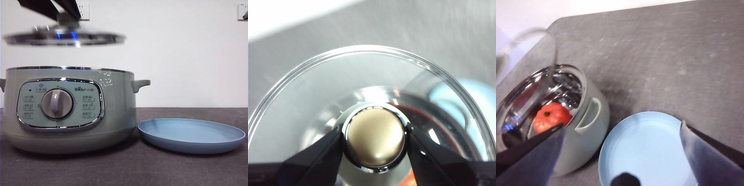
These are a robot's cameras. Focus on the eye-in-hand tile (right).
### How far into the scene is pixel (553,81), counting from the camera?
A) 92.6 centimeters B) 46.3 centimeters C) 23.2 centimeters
B

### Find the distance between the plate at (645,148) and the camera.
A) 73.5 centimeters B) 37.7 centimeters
B

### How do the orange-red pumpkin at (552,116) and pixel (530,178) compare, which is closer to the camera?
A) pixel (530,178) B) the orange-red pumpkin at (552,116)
A

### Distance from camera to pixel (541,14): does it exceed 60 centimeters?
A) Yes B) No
A

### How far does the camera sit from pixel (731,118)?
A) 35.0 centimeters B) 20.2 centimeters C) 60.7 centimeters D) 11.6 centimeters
A

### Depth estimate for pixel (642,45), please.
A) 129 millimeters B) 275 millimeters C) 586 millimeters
C

